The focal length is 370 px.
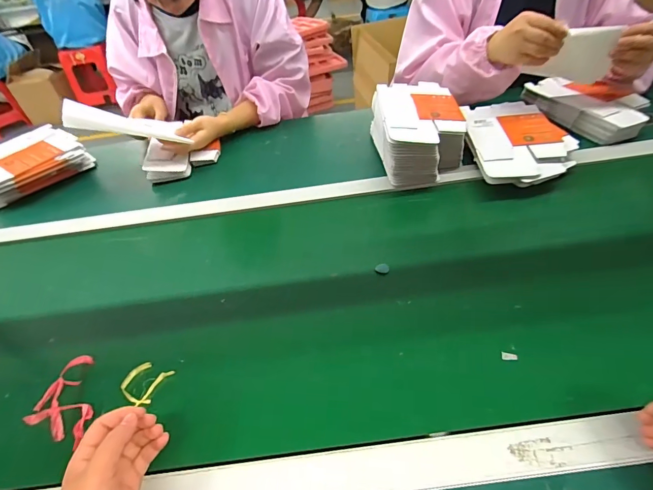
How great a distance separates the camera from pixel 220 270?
0.57 meters

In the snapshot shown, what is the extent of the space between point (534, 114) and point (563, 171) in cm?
15.6

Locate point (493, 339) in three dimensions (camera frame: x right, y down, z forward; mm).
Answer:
(193, 109, 432)

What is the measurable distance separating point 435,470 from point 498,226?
36.6 cm

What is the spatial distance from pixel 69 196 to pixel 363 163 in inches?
23.82

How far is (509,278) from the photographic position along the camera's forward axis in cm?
48.8

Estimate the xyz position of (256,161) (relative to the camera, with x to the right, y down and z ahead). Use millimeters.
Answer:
(-144, -172, 774)

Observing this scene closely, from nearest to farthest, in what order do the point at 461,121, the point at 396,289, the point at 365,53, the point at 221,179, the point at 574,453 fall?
the point at 574,453, the point at 396,289, the point at 461,121, the point at 221,179, the point at 365,53

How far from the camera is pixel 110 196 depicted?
76.8cm

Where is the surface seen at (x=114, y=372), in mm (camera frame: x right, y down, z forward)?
(-253, 152, 448)

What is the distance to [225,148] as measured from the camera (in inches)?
32.48

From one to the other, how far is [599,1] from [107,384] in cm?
118.1

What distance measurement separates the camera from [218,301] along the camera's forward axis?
0.51 m

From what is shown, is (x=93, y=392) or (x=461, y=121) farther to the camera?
(x=461, y=121)

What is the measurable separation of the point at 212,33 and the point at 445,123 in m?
0.58

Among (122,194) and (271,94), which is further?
(271,94)

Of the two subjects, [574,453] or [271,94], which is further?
[271,94]

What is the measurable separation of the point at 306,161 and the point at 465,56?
367mm

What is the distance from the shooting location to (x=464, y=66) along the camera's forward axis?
2.373 feet

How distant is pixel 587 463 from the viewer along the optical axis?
1.064 ft

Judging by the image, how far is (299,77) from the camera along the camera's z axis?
35.95 inches

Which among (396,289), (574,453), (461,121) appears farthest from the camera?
(461,121)

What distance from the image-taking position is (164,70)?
36.18 inches
